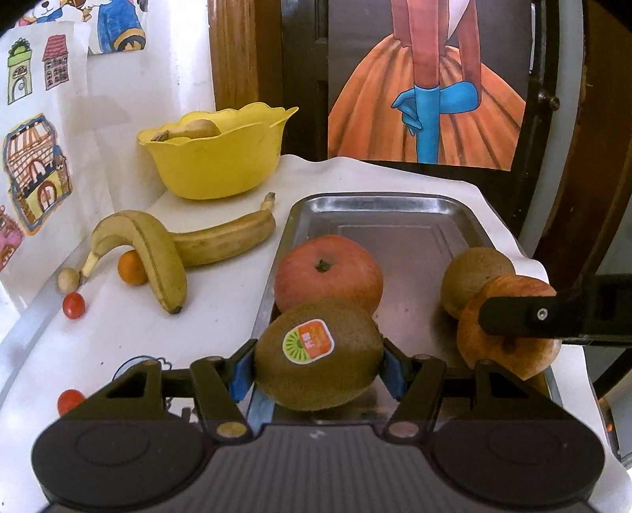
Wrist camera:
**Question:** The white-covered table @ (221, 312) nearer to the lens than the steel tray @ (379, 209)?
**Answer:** Yes

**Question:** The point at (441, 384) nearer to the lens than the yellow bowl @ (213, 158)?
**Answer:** Yes

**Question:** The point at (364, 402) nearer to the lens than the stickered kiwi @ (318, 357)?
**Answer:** No

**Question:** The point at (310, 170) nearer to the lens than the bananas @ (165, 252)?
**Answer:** No

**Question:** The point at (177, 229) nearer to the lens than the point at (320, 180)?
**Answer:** Yes

